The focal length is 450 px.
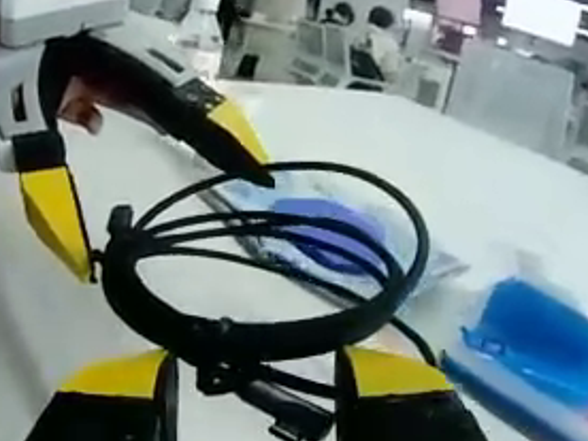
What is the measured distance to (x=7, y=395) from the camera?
16.4cm

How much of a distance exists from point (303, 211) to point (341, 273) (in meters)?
0.080

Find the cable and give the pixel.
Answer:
[260,273]

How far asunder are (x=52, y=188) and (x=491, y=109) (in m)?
1.723

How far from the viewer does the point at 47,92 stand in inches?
8.06

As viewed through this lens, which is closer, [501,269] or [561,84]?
[501,269]

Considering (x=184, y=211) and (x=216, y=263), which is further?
(x=184, y=211)

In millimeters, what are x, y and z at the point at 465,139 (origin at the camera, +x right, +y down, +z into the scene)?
(377, -165, 927)

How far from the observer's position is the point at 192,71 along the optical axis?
23.1 cm

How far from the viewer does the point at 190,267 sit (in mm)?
298

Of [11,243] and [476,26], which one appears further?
[476,26]

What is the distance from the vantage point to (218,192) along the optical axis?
0.381 meters

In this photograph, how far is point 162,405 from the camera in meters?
0.087

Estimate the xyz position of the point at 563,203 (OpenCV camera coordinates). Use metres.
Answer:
(0.441, -0.012, 0.647)

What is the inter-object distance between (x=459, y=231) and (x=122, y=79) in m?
0.369

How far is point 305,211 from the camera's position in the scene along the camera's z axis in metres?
0.378

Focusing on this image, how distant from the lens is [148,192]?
38.1 cm

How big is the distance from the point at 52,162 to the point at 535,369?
0.268m
